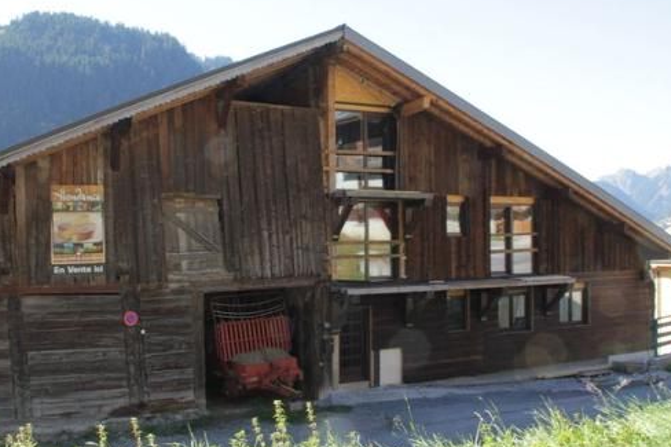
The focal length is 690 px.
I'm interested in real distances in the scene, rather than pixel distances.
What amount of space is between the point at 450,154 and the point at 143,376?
1027cm

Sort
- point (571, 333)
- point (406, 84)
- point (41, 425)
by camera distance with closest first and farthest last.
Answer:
point (41, 425), point (406, 84), point (571, 333)

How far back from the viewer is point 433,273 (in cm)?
1920

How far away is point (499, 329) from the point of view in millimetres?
21187

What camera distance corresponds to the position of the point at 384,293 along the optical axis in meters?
18.1

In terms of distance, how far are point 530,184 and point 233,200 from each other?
388 inches

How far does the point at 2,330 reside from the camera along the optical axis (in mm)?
13600

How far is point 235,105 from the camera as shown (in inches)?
636

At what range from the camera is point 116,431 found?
1457 centimetres

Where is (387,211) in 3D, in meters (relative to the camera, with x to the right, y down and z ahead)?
(1.37, -0.33, 18.60)

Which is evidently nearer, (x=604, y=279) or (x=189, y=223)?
(x=189, y=223)

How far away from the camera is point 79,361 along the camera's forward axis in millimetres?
14315

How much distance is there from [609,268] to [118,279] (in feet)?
52.5

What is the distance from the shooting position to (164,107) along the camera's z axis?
49.2 feet

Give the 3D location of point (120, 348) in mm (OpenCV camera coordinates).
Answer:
(-4657, 2708, 14730)

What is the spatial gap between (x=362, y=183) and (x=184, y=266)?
5390mm

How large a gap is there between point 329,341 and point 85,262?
6.33 meters

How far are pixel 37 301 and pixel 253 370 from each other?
5.62 meters

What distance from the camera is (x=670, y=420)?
923 centimetres

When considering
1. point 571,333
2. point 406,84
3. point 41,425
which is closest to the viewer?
point 41,425

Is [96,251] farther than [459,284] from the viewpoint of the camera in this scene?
No

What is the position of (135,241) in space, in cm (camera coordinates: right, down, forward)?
(-434, 39, 1481)

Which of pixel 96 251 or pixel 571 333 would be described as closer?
pixel 96 251
